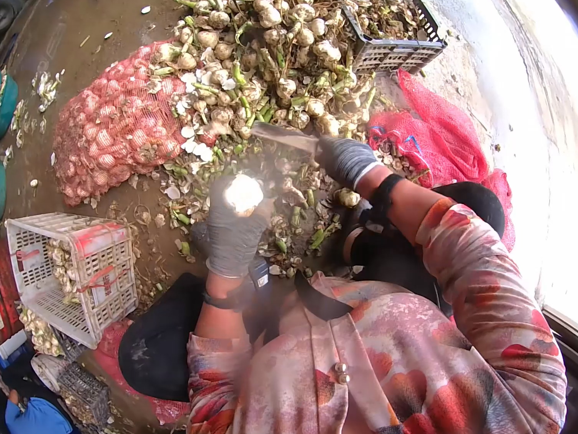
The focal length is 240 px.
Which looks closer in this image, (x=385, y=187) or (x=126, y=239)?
(x=385, y=187)

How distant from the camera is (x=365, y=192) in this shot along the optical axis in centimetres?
36.9

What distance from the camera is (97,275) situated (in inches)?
18.64

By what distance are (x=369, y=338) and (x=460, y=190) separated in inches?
11.87

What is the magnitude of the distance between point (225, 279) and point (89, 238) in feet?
1.572

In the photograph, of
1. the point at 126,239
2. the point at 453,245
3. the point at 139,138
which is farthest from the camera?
the point at 126,239

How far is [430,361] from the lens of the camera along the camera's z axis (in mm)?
147

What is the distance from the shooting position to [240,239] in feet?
0.985

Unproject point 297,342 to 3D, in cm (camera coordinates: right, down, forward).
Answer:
(1.1, 13.6, 23.3)

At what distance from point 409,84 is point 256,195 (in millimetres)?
634

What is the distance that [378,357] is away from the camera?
0.585ft

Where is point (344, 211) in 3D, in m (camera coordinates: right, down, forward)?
(0.163, -0.017, 0.676)

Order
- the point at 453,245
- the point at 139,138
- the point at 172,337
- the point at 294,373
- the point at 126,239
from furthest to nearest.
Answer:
the point at 126,239
the point at 139,138
the point at 172,337
the point at 453,245
the point at 294,373

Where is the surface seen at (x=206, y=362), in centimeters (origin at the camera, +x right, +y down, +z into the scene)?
(-11.2, 20.6, 27.4)

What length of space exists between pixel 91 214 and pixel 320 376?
0.899 meters

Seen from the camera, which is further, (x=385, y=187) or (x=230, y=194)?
(x=385, y=187)

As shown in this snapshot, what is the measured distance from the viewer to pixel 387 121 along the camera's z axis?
0.606 meters

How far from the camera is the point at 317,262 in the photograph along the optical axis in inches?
27.91

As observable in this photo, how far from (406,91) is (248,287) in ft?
2.351

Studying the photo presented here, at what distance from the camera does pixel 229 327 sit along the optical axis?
30.1 cm

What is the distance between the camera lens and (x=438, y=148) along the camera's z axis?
2.105 feet

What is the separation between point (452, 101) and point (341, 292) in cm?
81.4

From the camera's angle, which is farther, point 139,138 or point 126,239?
point 126,239
